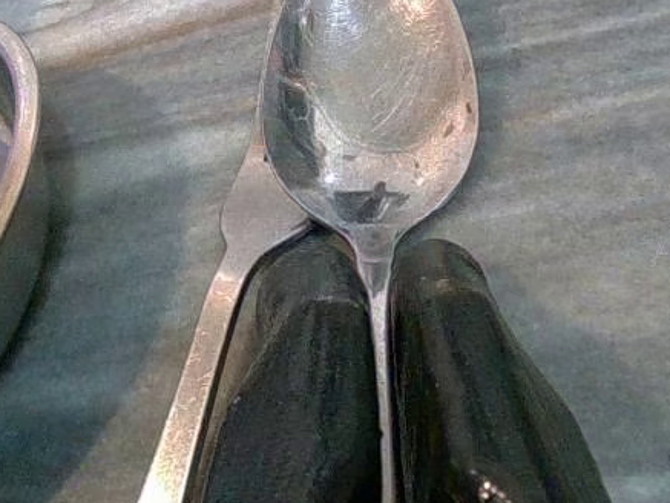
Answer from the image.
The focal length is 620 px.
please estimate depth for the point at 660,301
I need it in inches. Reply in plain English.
The depth of the point at 660,301 is 3.3 in.

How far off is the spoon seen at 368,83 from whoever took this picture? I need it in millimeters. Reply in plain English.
From the lens, the spoon seen at 368,83 is about 113 mm away.

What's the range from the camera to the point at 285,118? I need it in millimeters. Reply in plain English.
The point at 285,118 is at a depth of 115 mm.

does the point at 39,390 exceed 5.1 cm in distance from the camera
yes

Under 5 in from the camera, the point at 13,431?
yes

